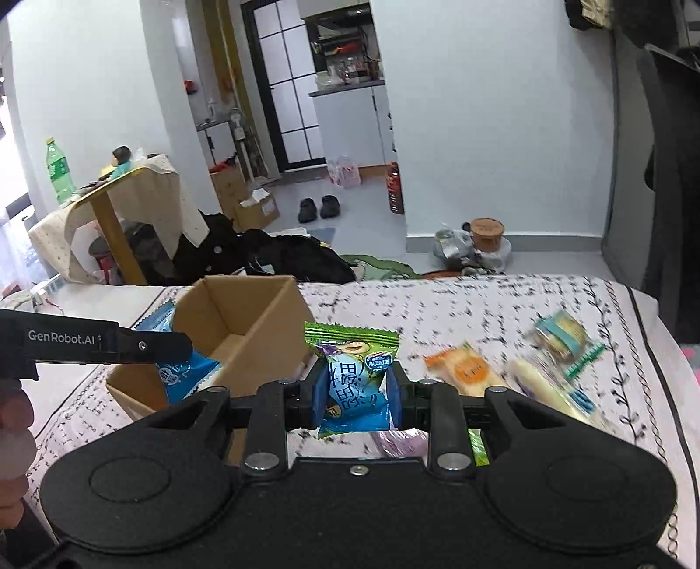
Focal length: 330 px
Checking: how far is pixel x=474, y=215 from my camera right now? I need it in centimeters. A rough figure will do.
Its depth is about 131 cm.

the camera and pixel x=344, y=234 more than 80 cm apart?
Yes

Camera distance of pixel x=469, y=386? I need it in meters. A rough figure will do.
Somewhere near 0.27 m.

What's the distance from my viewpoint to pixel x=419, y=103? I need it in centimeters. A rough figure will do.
Its depth is about 110 cm.

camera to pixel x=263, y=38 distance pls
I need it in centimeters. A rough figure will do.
Maybe 238 cm.

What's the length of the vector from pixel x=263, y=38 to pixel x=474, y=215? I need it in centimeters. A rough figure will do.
About 276 cm.

